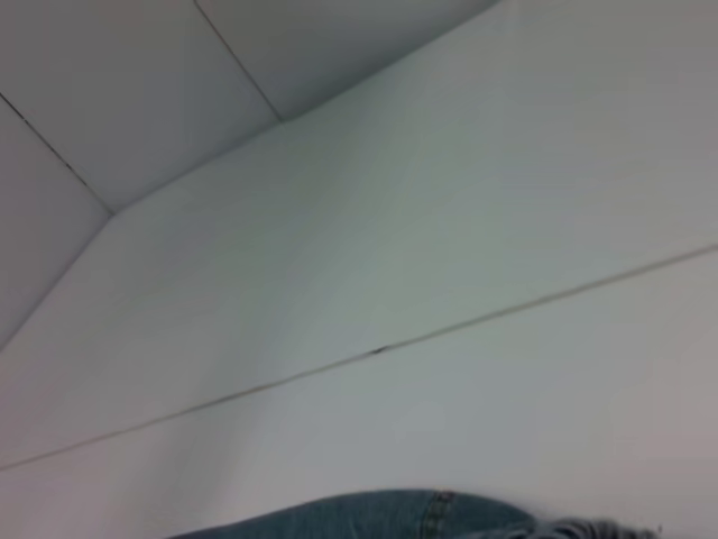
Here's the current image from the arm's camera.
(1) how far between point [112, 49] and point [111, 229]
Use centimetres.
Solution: 29.8 centimetres
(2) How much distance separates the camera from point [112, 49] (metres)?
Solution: 1.003 metres
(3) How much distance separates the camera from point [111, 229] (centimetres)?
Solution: 114.8 centimetres
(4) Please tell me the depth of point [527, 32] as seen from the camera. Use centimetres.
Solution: 73.6 centimetres
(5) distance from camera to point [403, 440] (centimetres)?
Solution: 37.9 centimetres
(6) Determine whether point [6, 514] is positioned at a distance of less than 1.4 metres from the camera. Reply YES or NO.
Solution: YES
